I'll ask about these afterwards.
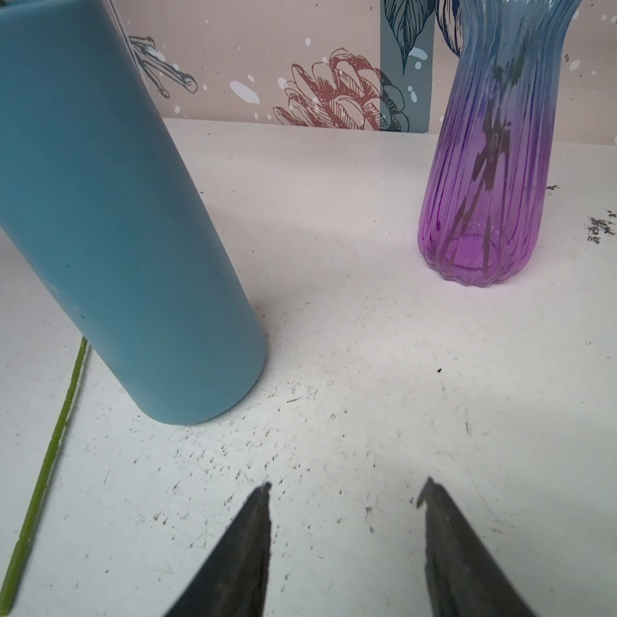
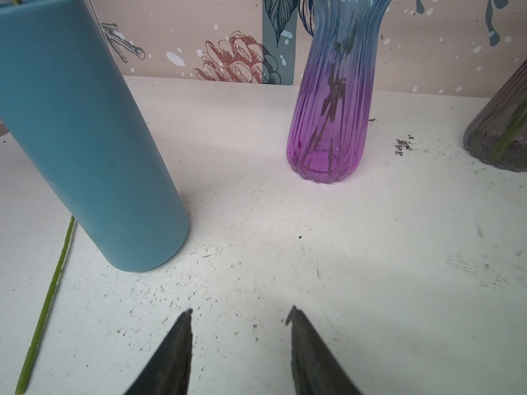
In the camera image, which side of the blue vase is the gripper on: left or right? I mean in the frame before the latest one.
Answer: right
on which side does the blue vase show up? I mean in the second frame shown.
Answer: left
